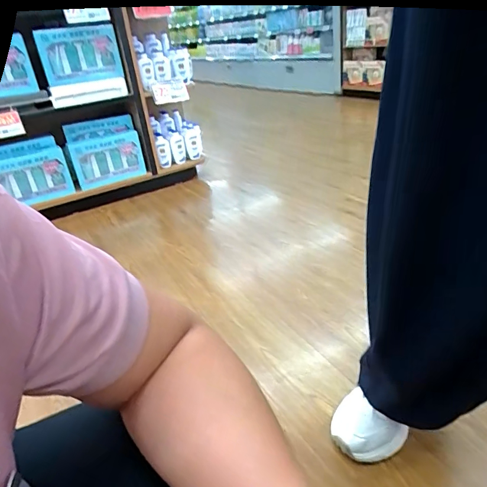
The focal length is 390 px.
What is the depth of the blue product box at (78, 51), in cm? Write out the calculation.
Opposite edges: (40, 58), (118, 48)
Physical size: about 32.8 cm
Size in the image = sqrt((118 - 40)^2 + (58 - 48)^2) = 79 px
Distance = focal length * physical size / size in the image = 390 * 32.8 / 79 = 161.9 cm
